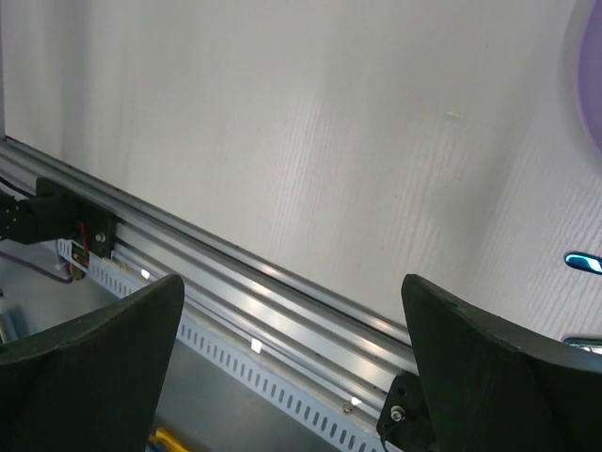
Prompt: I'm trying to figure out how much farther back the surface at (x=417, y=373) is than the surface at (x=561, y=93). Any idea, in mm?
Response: 83 mm

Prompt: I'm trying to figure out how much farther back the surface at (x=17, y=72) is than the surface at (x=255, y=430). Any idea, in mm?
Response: 145 mm

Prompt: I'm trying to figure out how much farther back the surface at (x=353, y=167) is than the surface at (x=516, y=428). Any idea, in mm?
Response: 240 mm

